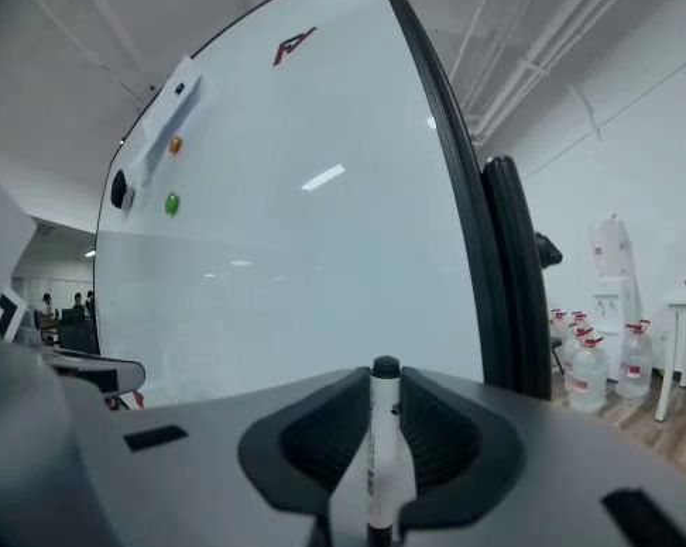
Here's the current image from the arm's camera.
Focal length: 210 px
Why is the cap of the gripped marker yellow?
The marker's cap is black, not yellow.
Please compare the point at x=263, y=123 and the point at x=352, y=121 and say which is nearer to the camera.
The point at x=352, y=121
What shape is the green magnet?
Rounded, roughly oval
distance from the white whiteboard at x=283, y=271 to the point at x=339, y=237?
5 centimeters
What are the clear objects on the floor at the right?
Large water bottles
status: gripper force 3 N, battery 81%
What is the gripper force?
3 N
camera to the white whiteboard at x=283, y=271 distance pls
17 centimeters
